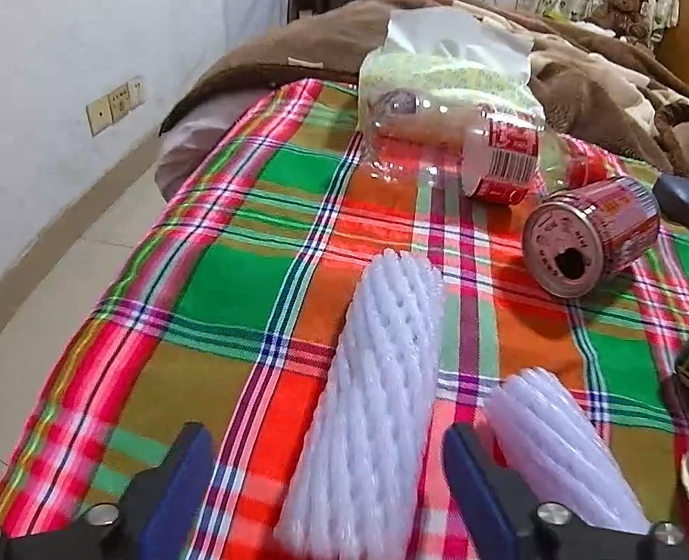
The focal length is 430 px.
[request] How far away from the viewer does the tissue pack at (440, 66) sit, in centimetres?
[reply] Around 27.4cm.
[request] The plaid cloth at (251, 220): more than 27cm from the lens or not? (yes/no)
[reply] No
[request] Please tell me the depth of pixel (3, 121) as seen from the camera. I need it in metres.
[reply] It's 0.640m away.
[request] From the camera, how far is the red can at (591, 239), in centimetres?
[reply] I'd say 16.6cm.
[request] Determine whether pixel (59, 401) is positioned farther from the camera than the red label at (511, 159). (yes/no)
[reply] No
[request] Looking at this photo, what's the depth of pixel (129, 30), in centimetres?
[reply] Roughly 93.5cm.
